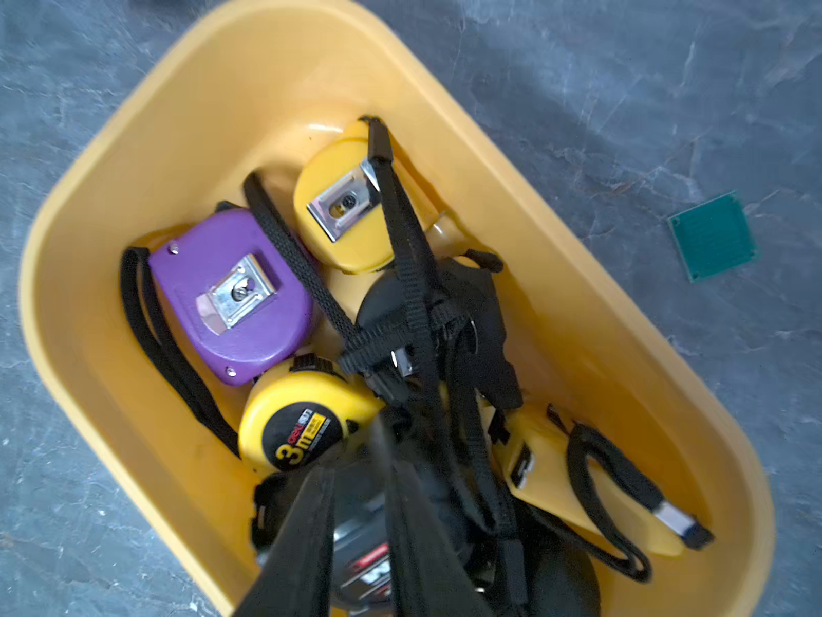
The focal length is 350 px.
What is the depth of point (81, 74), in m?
0.19
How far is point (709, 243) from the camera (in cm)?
15.9
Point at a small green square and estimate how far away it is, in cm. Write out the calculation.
Position in the image: (712, 232)
Edges: (701, 204), (726, 270)
Apparent size = sqrt((726 - 701)^2 + (270 - 204)^2) = 71 px
True size ≈ 3.1 cm
Depth = focal length * true size / apparent size = 350 * 3.1 / 71 = 15.3 cm
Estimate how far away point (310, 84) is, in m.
0.15
